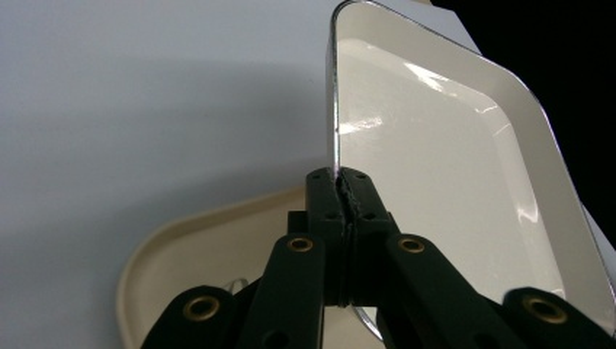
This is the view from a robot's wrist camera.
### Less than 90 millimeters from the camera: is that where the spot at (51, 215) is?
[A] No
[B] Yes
A

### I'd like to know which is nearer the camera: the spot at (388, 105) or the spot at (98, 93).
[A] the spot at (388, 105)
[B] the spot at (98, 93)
B

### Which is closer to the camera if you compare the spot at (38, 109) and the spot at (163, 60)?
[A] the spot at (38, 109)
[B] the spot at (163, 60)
A

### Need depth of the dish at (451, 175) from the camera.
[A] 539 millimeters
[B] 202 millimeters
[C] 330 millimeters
B

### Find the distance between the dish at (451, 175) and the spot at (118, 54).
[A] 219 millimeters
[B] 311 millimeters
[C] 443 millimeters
A

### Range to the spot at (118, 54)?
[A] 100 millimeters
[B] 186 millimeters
B

